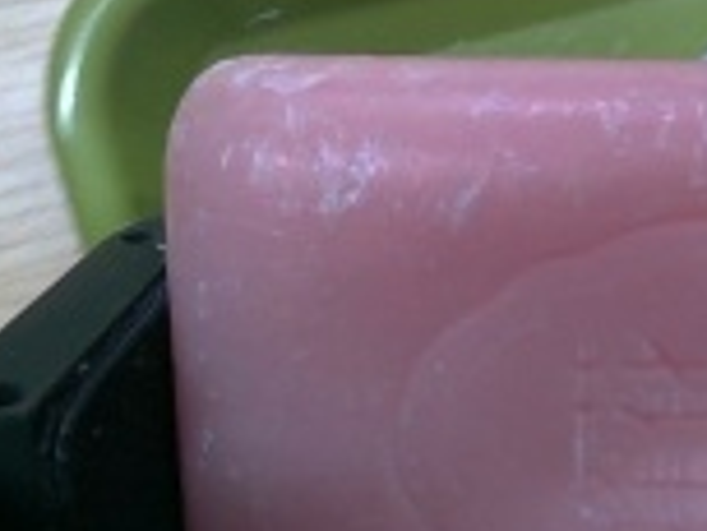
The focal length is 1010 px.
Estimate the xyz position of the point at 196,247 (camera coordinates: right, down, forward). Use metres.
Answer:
(-0.011, -0.001, 0.076)

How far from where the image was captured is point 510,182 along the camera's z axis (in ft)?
0.23

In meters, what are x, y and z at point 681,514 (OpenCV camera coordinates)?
(0.025, 0.019, 0.072)

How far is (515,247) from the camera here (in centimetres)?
7.0

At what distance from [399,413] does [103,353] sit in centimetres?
2.2

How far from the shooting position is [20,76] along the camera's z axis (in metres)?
0.15

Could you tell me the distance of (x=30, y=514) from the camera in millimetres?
72

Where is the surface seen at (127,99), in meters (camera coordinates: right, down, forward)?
(-0.024, -0.019, 0.118)

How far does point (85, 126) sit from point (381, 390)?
5.5 centimetres

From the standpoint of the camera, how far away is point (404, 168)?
0.07m

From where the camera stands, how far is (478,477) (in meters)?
0.07

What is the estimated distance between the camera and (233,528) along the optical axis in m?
0.08

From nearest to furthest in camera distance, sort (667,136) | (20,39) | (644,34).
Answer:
(667,136)
(644,34)
(20,39)

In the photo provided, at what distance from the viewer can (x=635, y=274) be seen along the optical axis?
0.225ft

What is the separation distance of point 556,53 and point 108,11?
0.186ft

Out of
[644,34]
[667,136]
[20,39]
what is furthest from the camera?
[20,39]

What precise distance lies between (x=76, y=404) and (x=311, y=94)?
0.03 meters

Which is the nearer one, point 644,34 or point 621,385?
point 621,385

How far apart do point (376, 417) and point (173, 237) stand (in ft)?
0.07

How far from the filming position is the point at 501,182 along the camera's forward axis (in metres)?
0.07

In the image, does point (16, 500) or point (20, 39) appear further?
point (20, 39)
